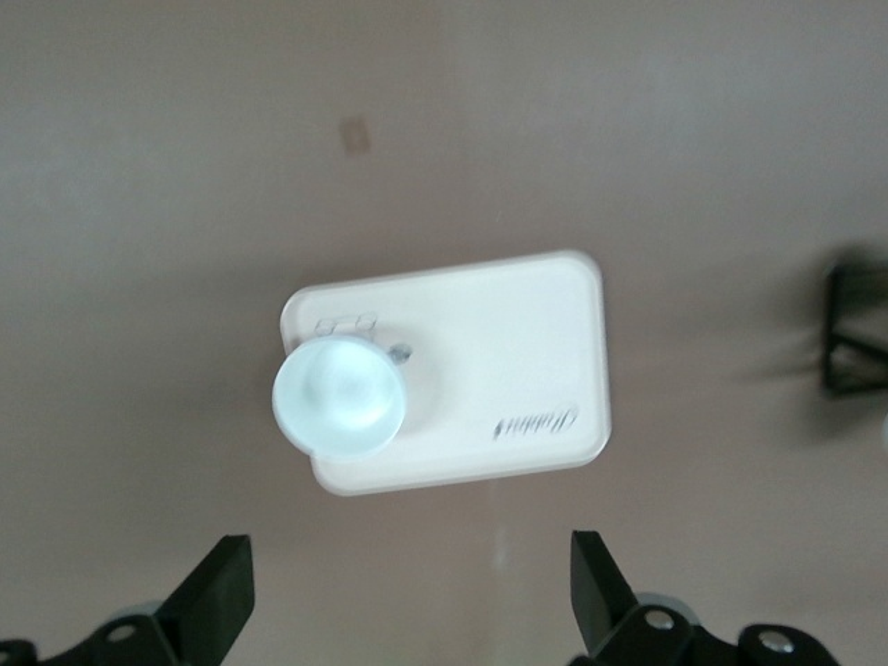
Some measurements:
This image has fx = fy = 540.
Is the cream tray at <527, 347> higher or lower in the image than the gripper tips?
higher

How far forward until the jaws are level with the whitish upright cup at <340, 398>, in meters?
0.365

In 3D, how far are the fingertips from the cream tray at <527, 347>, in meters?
0.384

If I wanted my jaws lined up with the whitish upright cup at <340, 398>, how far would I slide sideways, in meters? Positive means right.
-0.097

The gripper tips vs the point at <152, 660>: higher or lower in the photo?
higher

